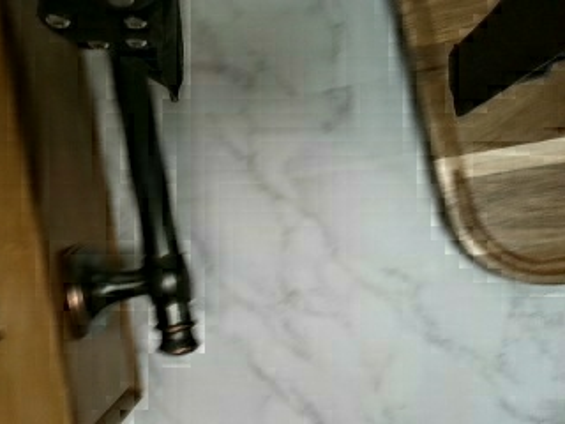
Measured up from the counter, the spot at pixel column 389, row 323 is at 0 mm.
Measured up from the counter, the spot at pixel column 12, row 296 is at 127 mm.
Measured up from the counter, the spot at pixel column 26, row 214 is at 126 mm.
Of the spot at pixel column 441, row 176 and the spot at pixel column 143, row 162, the spot at pixel column 441, row 176 is lower.
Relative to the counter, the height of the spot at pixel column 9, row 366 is 126 mm.
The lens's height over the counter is 375 mm.
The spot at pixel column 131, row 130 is 81 mm above the counter.
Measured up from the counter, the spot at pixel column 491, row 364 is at 0 mm.
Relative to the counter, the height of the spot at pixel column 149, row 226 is 82 mm.
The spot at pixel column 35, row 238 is 126 mm above the counter.
